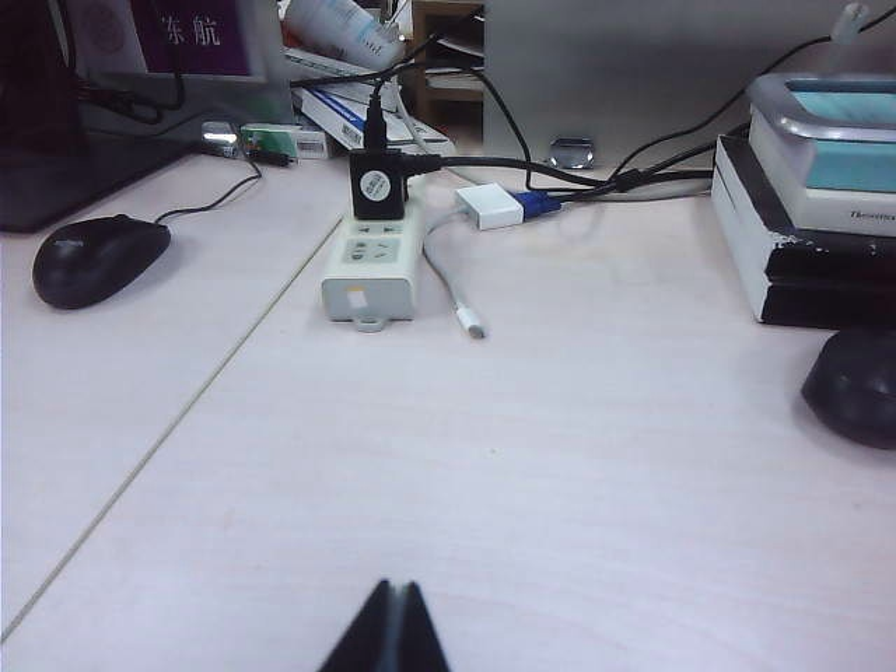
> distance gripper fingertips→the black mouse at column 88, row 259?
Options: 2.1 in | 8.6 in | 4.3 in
8.6 in
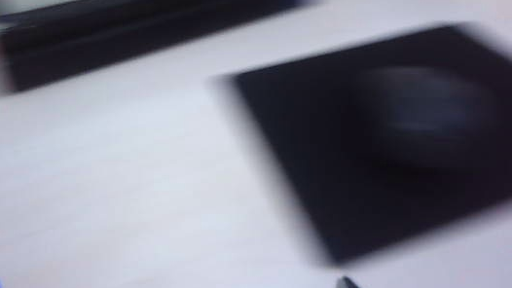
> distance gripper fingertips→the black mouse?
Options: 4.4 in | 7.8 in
7.8 in
